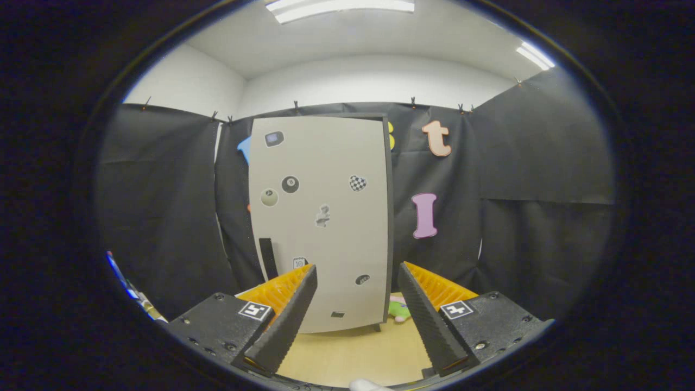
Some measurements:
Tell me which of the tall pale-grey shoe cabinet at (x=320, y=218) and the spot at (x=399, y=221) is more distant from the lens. The spot at (x=399, y=221).
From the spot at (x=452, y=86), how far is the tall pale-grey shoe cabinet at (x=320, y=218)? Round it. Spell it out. One hundred forty-five centimetres.
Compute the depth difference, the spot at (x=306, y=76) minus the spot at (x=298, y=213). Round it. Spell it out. Sixty-eight centimetres.
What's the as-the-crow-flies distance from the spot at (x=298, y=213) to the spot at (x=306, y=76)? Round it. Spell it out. One hundred forty-two centimetres.
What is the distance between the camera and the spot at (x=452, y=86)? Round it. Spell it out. Ninety-one centimetres.
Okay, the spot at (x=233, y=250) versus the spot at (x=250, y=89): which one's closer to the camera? The spot at (x=233, y=250).
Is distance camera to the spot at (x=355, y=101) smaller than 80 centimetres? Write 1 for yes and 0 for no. 0
